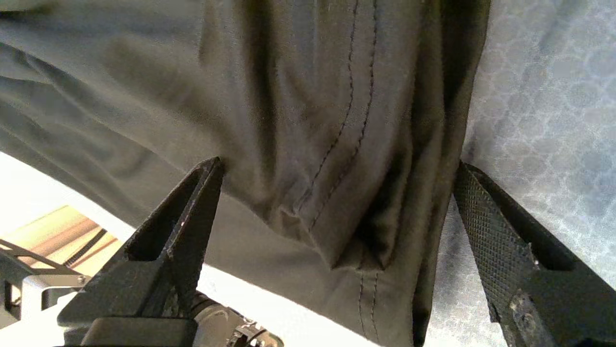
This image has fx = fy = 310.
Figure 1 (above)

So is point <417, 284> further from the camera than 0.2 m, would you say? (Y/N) N.
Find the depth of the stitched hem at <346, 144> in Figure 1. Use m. 0.097
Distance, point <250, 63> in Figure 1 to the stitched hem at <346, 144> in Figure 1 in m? 0.039
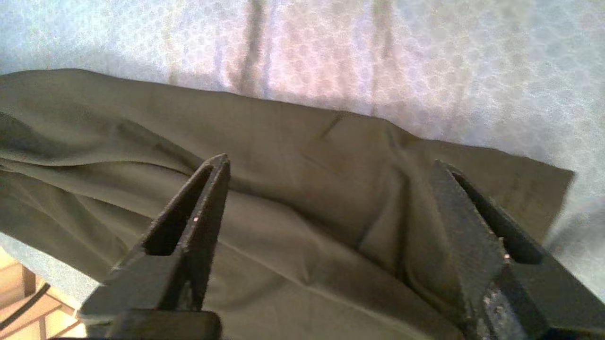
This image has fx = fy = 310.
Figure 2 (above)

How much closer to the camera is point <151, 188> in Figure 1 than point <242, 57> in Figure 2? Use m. 0.026
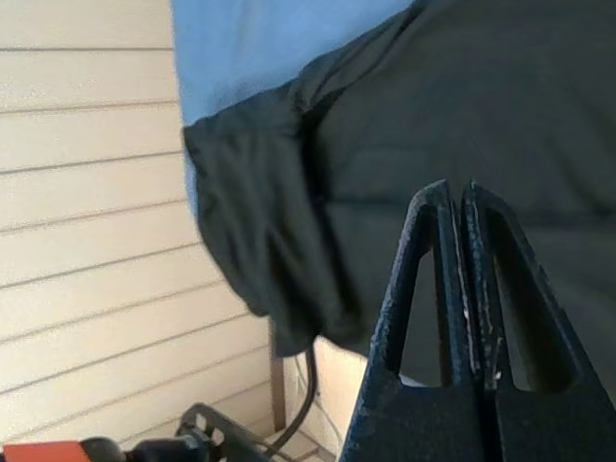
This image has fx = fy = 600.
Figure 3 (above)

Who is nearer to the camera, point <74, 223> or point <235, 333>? point <74, 223>
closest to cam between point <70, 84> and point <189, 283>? point <70, 84>
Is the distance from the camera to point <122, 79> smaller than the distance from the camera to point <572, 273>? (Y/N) N.
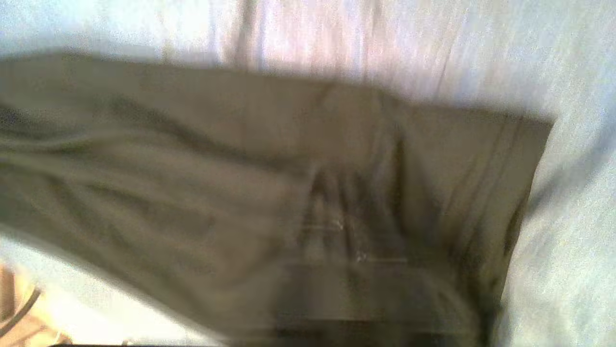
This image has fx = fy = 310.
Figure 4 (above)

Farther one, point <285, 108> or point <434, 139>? point <285, 108>
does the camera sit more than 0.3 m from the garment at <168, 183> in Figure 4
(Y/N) N.
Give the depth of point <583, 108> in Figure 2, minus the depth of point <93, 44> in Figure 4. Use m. -0.090
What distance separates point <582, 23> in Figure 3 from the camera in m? 0.307
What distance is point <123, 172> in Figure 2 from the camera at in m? 0.237
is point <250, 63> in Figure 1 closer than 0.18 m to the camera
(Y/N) Y.
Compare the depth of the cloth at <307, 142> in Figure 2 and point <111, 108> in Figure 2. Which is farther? point <111, 108> in Figure 2
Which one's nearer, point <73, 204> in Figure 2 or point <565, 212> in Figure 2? point <565, 212> in Figure 2
